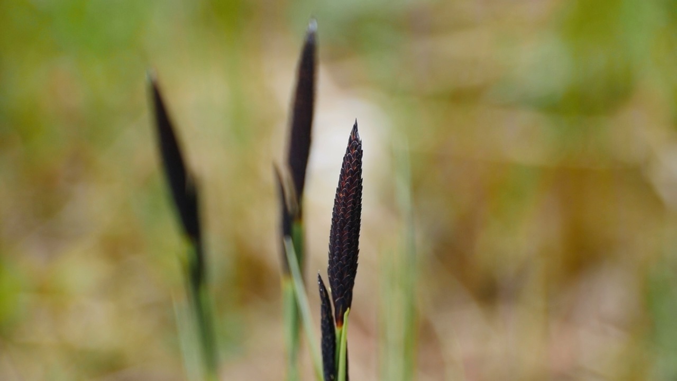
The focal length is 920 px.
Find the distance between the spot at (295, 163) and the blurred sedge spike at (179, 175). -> Approx. 18 mm
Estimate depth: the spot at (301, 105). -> Approx. 111 mm
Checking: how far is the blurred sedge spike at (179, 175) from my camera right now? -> Approx. 121 mm
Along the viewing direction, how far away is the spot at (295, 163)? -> Approx. 112 mm
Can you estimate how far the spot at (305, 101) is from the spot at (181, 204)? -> Approx. 24 mm
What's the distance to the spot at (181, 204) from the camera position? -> Approx. 122 mm
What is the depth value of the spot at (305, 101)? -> Approx. 111 mm
